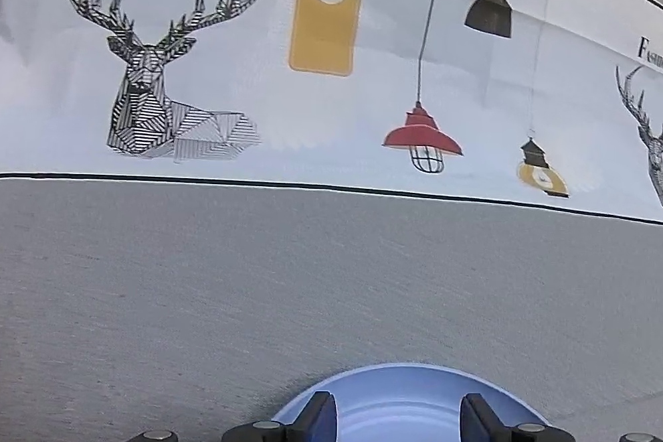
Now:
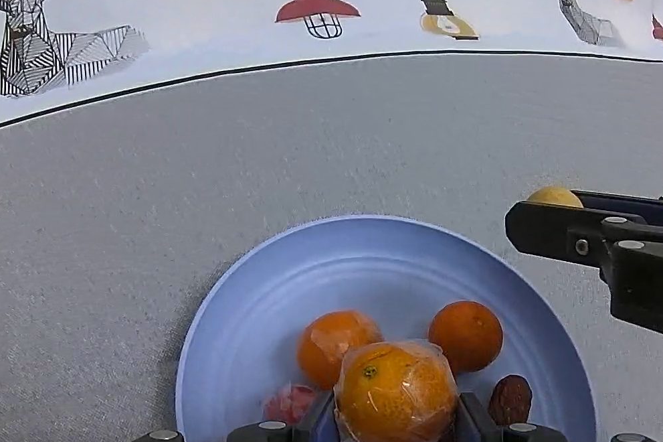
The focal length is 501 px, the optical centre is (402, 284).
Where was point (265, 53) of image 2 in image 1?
[367, 175]
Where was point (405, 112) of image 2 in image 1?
[489, 263]
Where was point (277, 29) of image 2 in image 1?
[382, 153]
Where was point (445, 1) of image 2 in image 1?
[543, 152]
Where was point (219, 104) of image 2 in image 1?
[317, 219]
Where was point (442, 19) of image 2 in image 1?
[538, 171]
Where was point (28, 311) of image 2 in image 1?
[97, 372]
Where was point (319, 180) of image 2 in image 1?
[399, 318]
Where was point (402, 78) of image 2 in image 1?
[492, 227]
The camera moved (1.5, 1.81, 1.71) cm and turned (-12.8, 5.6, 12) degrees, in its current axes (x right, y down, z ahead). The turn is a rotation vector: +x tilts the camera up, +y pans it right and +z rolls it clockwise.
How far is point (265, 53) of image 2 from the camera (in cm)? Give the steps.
In image 1: (367, 175)
Lens distortion: too large to triangulate
Depth by eye ~ 35.8 cm
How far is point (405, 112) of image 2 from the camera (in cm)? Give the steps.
In image 1: (489, 263)
Lens distortion: too large to triangulate
Depth by eye ~ 36.5 cm
